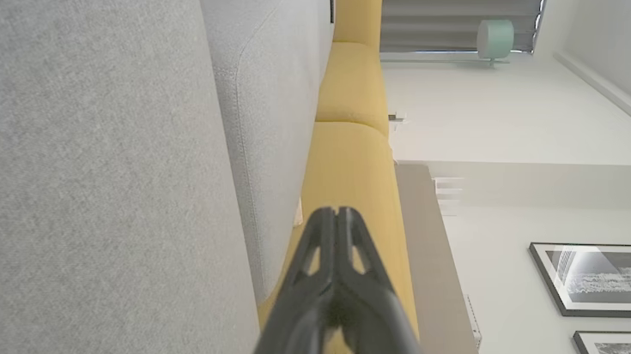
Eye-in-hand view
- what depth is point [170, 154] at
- ~27.9 centimeters
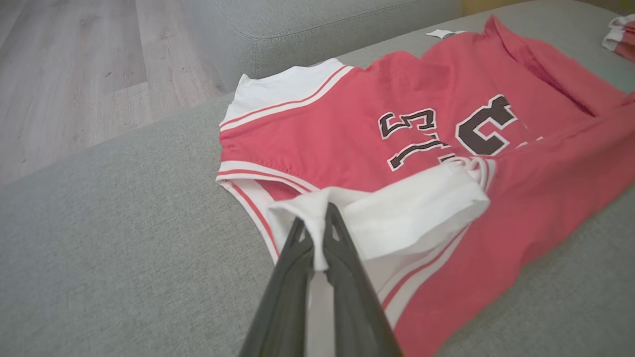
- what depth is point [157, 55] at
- ~101.1 centimeters
